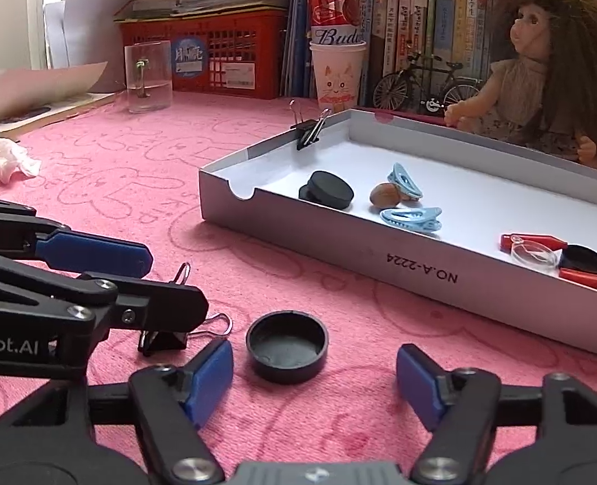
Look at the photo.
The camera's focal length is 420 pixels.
The spot at pixel (485, 323) is how far from the spot at pixel (148, 115), in metres? Tell me briefly. Answer: I get 0.520 m.
Which of these two is further from the camera: the spot at pixel (101, 10), the spot at pixel (56, 265)? Tell me briefly. Answer: The spot at pixel (101, 10) is the farther one.
Tell me how far into the scene the spot at pixel (148, 115) sits, measured from the camera. (Unit: metres) Tell me briefly. Answer: The depth is 0.551 m.
